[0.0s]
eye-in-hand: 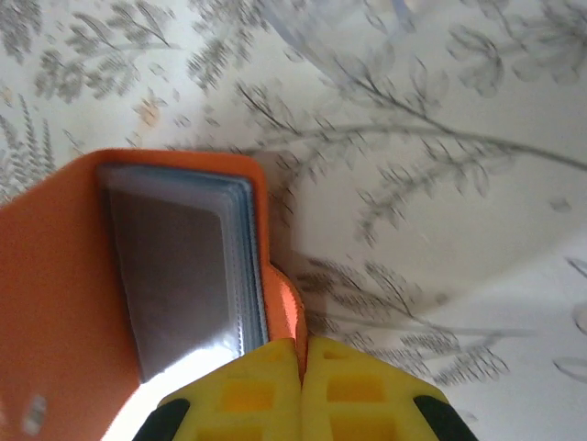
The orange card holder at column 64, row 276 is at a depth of 12.9 centimeters.
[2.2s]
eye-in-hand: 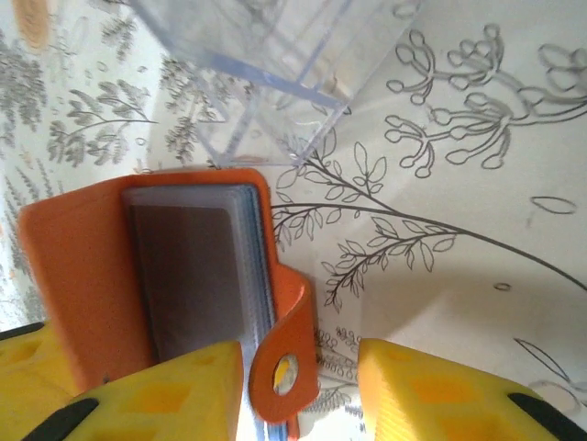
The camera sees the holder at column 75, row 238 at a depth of 11.2 centimeters.
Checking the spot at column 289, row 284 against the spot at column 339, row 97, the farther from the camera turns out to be the spot at column 289, row 284.
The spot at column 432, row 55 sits 7.3 centimeters from the camera.
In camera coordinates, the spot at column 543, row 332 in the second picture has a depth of 7.3 centimeters.
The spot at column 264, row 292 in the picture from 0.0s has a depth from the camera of 11.3 centimeters.
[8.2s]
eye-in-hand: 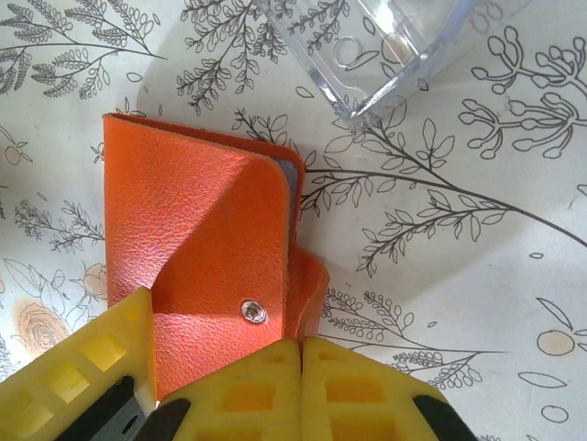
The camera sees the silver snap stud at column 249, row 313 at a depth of 10.8 centimeters.
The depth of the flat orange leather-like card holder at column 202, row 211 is 10.5 centimeters.
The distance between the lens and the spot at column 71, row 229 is 15.1 centimeters.
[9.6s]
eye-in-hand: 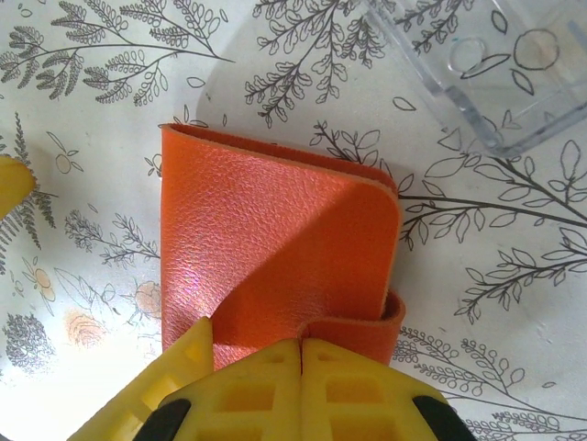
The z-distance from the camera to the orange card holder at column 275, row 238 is 9.3 centimeters.
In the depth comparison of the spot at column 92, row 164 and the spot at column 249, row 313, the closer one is the spot at column 249, row 313.
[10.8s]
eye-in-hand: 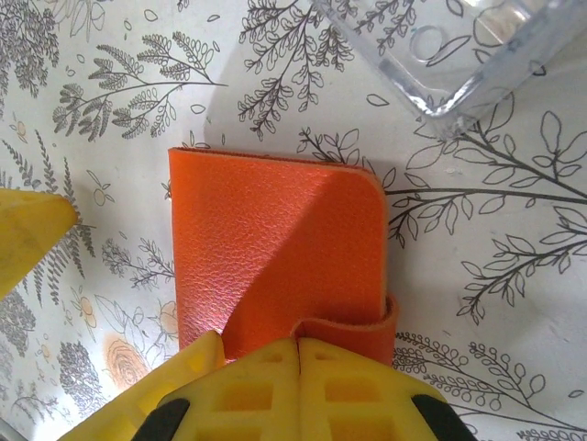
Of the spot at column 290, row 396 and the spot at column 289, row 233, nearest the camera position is the spot at column 290, row 396.
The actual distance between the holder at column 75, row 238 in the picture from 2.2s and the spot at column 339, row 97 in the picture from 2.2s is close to 9.1 centimeters.
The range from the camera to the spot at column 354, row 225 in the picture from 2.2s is 9.4 centimeters.
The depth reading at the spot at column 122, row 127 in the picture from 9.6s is 12.4 centimeters.
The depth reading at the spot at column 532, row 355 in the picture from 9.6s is 8.8 centimeters.
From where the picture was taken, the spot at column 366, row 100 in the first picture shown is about 9.3 centimeters away.
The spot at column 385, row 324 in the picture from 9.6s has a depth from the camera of 8.6 centimeters.
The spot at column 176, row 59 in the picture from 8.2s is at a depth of 11.4 centimeters.
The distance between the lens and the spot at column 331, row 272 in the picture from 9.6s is 8.9 centimeters.
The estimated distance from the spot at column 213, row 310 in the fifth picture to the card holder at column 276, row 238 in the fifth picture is 3.8 centimeters.
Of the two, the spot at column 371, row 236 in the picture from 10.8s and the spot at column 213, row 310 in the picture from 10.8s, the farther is the spot at column 213, row 310 in the picture from 10.8s.
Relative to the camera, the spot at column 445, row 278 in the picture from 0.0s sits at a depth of 9.1 centimeters.
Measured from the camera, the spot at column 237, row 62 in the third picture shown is 10.7 centimeters away.
